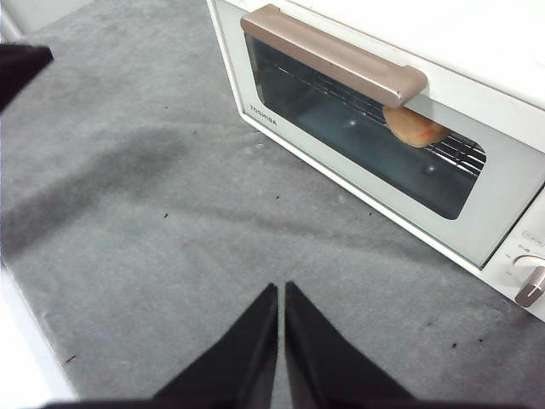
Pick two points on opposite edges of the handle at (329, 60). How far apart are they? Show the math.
Physical size ≈ 2.4 cm
Edge pixels: (323, 72), (340, 39)
Apparent size = √((340 − 323)² + (72 − 39)²) = 37 px
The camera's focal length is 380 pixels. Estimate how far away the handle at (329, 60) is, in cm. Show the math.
Distance = focal length × physical size / apparent size = 380 × 2.4 / 37 = 24.6 cm
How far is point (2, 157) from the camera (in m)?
0.504
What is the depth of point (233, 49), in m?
0.398
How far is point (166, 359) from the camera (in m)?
0.338
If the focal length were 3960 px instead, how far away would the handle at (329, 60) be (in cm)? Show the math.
Distance = focal length × physical size / apparent size = 3960 × 2.4 / 37 = 256.9 cm
